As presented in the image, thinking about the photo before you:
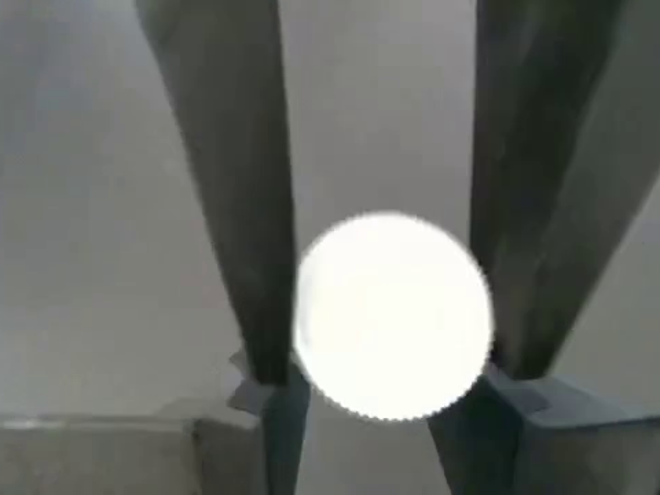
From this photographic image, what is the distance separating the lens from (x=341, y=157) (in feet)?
0.948

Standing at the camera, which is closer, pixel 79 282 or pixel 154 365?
pixel 154 365

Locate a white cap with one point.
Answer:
(393, 315)

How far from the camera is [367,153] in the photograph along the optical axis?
29.1 cm

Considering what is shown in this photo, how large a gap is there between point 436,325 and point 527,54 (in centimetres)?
3.3

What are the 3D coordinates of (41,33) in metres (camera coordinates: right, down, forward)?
(-0.236, -0.175, 0.354)

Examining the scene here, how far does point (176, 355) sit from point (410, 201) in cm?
15.9

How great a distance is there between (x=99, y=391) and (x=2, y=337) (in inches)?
2.61

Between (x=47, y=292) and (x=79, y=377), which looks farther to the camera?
(x=47, y=292)

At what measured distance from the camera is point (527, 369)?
65 mm

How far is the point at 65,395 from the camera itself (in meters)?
0.216

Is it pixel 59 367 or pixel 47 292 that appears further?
pixel 47 292

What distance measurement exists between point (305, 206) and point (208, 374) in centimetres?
11.2

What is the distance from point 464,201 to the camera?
27.3cm

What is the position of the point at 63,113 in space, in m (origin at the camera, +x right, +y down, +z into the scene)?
(-0.191, -0.096, 0.311)

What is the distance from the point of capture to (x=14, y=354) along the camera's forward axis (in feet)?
0.742

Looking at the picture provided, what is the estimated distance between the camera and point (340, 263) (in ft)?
0.210

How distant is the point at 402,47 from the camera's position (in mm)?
340
